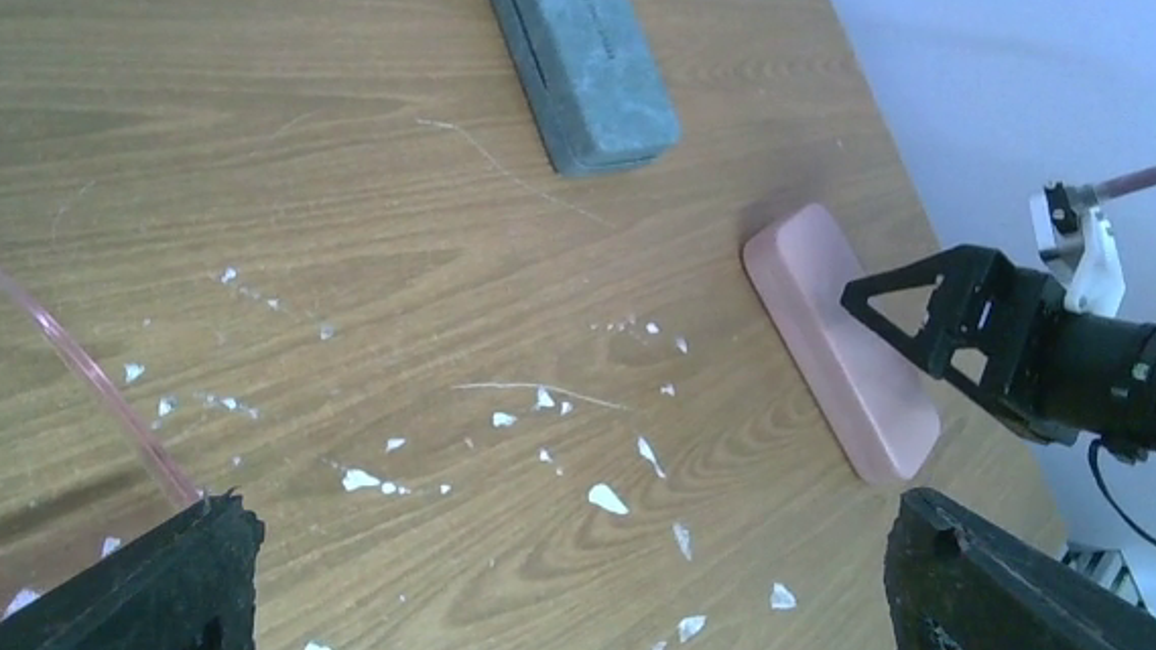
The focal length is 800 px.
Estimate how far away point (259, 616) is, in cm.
25.0
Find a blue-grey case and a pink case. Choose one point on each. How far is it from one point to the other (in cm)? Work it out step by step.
Blue-grey case: pixel (590, 72), depth ≈ 38.4 cm
Pink case: pixel (801, 261), depth ≈ 44.9 cm
Gap in the image plane ≈ 15.1 cm
Depth gap = 44.9 - 38.4 = 6.5 cm
Total distance = √(gap in the image plane² + depth gap²) = √(15.1² + 6.5²) = 16.4 cm
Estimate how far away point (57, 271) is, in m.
0.247
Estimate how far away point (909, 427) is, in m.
0.462
